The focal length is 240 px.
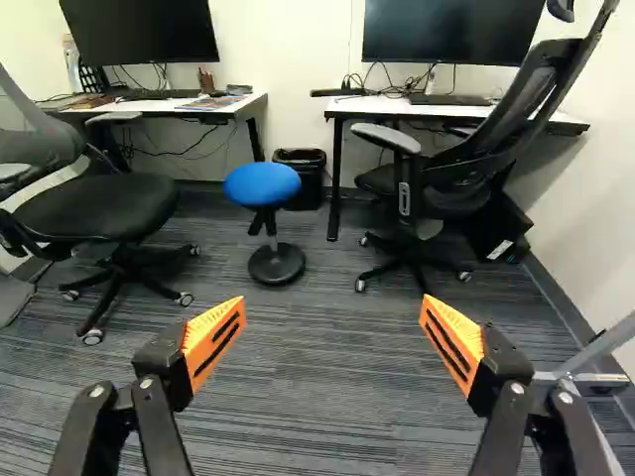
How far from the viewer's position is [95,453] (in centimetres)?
7.9

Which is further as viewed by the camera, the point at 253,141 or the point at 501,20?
the point at 253,141

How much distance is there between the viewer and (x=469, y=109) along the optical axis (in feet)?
3.809

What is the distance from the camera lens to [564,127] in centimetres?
105.3

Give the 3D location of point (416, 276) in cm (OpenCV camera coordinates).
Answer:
(49.1, 15.3, 128.4)

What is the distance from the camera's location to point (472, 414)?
83.7cm

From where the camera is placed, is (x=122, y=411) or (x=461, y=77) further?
(x=461, y=77)

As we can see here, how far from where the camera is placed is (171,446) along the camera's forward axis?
3.06 inches

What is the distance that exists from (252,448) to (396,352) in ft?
2.076

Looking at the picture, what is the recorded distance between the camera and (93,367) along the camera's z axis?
0.946 meters

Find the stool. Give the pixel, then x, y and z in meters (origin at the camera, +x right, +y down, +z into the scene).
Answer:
[263, 184], at (-0.247, -0.250, 0.932)

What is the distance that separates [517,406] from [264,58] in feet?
6.272

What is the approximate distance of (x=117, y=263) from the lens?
1.157 m

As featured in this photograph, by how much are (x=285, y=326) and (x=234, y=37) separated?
67.24 inches

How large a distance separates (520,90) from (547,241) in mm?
1039

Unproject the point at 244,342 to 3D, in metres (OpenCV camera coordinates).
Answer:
(-0.359, 0.418, 1.041)

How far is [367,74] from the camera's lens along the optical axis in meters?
1.463

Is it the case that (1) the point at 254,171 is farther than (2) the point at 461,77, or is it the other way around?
(2) the point at 461,77
